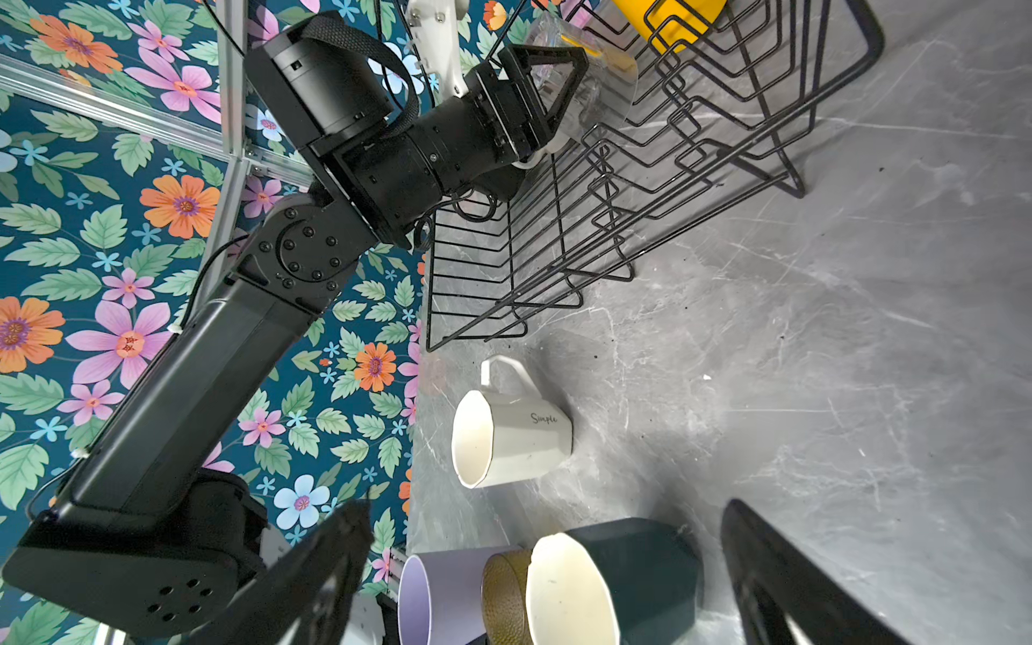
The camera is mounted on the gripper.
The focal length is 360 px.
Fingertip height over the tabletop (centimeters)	22.3
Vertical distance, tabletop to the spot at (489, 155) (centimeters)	16.6
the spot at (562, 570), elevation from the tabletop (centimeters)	8.7
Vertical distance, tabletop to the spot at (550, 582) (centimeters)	9.4
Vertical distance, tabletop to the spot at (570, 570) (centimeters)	8.1
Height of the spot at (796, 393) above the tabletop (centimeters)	0.0
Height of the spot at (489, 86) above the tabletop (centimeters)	18.7
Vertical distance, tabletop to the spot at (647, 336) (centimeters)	0.0
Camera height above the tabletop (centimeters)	28.6
